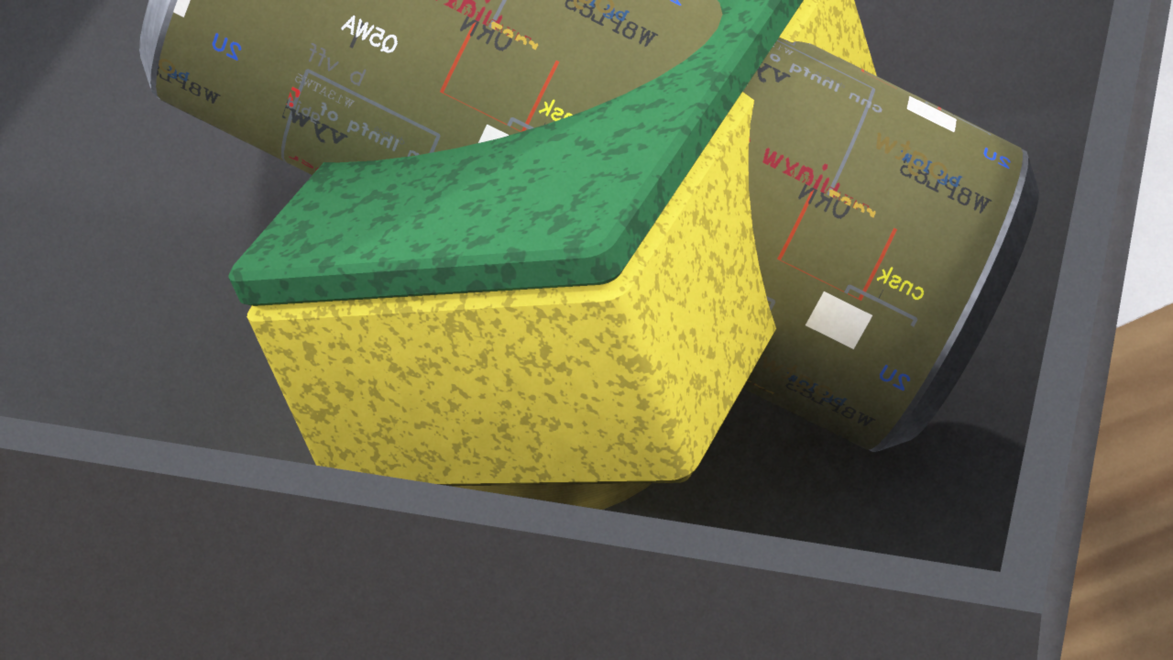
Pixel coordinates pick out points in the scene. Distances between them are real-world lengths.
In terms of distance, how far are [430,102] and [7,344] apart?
0.12m

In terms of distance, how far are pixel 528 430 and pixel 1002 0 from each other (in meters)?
0.20

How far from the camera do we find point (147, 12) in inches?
14.54

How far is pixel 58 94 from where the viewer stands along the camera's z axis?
49.6 centimetres

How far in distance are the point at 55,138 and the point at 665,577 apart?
0.23 m

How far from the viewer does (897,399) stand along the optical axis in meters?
0.37

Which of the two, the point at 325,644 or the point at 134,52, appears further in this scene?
the point at 134,52

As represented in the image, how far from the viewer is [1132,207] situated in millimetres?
425

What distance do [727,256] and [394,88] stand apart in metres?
0.06

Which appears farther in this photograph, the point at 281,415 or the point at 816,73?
the point at 281,415

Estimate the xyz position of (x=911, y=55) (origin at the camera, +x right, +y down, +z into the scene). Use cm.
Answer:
(6.5, -5.5, 49.0)

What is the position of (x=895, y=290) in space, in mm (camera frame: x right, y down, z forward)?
(45, -6, 361)

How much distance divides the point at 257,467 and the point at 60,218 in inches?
6.85

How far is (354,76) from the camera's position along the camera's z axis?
362 mm

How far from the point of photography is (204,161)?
47.6 centimetres

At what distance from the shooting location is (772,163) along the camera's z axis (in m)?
0.36

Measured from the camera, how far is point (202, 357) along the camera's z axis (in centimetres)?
43.3

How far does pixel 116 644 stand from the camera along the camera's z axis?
13.07 inches

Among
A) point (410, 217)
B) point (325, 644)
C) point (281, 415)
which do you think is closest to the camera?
point (325, 644)

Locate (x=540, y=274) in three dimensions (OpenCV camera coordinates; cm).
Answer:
(-0.6, -0.7, 32.8)

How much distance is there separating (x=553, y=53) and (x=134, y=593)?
0.328 ft

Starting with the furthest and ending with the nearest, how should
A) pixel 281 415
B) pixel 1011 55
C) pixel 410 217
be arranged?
pixel 1011 55
pixel 281 415
pixel 410 217

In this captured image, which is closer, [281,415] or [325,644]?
[325,644]
